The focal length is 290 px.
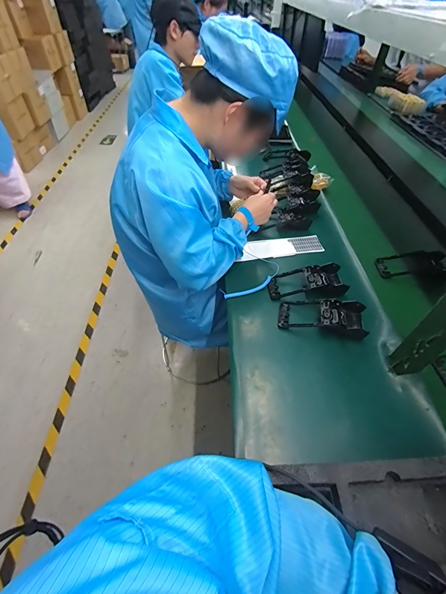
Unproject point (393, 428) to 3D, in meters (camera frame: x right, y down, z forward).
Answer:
(0.292, 0.224, 0.489)

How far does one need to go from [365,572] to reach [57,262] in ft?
6.41

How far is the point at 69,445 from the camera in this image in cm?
111.4

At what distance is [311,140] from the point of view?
1.34 meters

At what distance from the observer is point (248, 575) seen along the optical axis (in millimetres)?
264

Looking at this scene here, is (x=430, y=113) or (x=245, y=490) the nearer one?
(x=245, y=490)

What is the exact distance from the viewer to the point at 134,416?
1192 mm

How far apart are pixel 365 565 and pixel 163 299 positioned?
701 mm

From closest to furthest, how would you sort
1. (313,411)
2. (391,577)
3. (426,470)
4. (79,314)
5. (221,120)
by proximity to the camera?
(391,577) < (426,470) < (313,411) < (221,120) < (79,314)

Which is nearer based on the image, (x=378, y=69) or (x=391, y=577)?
(x=391, y=577)

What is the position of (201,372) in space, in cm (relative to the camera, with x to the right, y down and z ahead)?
(-9.9, 34.9, 131.5)

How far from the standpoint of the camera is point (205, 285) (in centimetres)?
70.9

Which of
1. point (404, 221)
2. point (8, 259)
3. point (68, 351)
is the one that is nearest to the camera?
point (404, 221)

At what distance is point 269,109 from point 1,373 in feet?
4.92

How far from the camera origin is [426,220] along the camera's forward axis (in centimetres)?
107.8

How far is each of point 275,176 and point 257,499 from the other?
100.0cm

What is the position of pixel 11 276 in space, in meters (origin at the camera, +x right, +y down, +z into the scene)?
(-1.257, -0.122, 1.697)

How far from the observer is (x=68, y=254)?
1821mm

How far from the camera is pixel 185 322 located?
92.3cm

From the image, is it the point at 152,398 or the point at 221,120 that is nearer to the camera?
the point at 221,120

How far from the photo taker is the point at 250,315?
0.65m

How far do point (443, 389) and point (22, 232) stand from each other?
2.38 m

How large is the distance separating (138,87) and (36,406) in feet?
4.66
